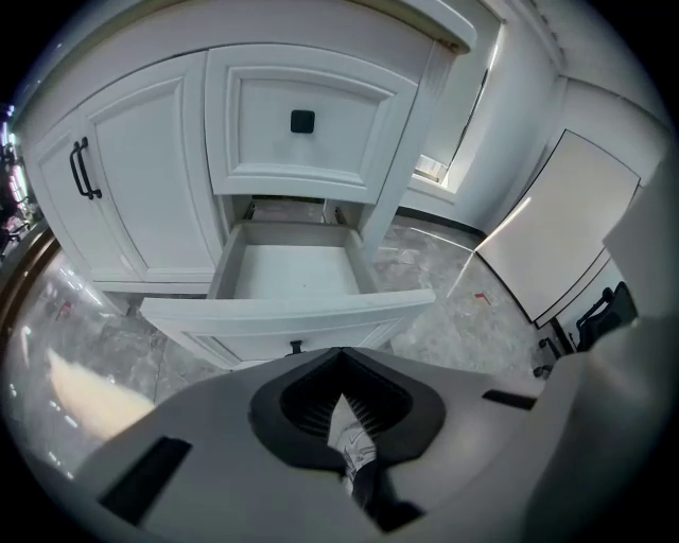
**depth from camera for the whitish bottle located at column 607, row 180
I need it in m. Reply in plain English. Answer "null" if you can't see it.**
null

**So which is further, the spot at column 246, row 214 or the spot at column 340, row 147? Reply in plain English.**
In this photo, of the spot at column 246, row 214 and the spot at column 340, row 147, the more distant one is the spot at column 246, row 214.

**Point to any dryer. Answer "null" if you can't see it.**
null

**Please tell me the depth of the spot at column 453, row 311 as seen from the camera. I need it in m. Reply in plain English.**
From the lens, the spot at column 453, row 311 is about 0.775 meters away.

**Find a small black knob and give the pixel. Answer "null" if you can't see it.**
column 297, row 345

